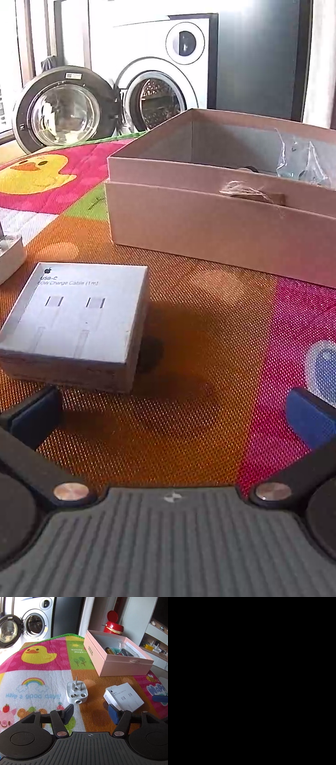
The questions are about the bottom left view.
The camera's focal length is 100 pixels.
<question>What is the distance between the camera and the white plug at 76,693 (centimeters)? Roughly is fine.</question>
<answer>~18 centimeters</answer>
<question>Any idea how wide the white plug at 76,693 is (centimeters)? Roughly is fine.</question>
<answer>~4 centimeters</answer>
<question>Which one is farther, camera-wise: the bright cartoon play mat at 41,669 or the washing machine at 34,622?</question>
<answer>the washing machine</answer>
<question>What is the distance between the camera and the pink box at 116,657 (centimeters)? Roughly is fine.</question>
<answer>~23 centimeters</answer>
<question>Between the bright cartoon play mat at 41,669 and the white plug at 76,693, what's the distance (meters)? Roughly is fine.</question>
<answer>~0.13 meters</answer>
